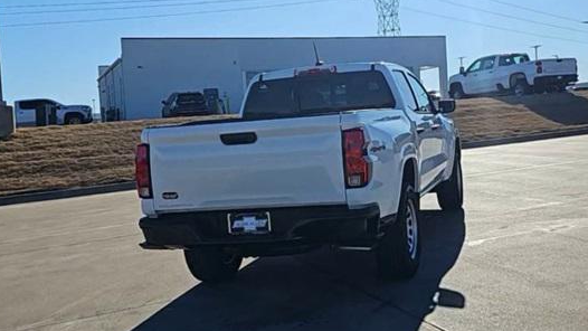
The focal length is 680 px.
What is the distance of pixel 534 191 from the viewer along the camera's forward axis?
1036 centimetres

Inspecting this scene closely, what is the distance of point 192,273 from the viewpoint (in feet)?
20.8

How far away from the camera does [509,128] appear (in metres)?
23.5

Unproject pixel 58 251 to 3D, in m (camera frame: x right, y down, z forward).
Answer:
(-3.00, 1.09, 8.66)

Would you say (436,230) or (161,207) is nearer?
(161,207)

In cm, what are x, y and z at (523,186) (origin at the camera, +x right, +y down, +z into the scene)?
(375, 34, 1110)

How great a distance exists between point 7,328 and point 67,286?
4.01 feet

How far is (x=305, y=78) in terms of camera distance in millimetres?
7298

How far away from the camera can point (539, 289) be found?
534cm

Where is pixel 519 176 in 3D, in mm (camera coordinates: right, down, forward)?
(4153, 196, 12537)

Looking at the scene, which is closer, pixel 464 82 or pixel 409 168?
pixel 409 168

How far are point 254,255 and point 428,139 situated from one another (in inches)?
117

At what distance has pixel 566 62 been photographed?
28.5 meters

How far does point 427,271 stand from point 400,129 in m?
1.31

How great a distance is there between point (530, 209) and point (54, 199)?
36.2 feet

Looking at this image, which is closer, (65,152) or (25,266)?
(25,266)

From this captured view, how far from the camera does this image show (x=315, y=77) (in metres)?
7.25

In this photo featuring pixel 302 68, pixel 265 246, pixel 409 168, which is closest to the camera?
pixel 265 246

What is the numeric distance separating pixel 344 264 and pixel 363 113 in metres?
2.06

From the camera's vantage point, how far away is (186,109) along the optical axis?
34349mm

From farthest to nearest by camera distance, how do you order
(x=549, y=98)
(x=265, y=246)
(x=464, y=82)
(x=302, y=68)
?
(x=464, y=82), (x=549, y=98), (x=302, y=68), (x=265, y=246)

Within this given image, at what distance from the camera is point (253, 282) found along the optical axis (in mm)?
6326

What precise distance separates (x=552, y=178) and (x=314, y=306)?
7776 mm
